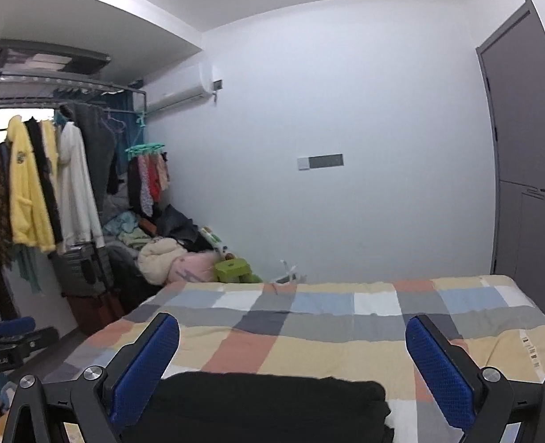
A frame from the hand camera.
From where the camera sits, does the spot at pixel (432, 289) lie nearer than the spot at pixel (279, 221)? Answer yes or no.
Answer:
yes
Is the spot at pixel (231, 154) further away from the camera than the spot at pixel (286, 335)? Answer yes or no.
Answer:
yes
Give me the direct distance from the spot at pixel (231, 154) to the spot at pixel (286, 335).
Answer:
1.67 m
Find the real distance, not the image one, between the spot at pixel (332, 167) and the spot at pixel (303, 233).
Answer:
0.57 m
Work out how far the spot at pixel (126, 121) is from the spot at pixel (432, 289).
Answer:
2.33 m
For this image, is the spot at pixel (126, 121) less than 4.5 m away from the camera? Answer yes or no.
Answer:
yes
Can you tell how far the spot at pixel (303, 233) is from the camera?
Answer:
2.16 m
